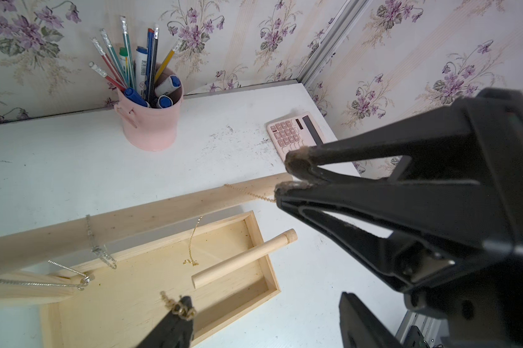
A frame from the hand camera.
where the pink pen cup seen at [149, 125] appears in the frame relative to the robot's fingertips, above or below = Above
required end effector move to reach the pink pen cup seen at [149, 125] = Left: 19 centimetres, up: 1 centimetre, forward: 28 centimetres
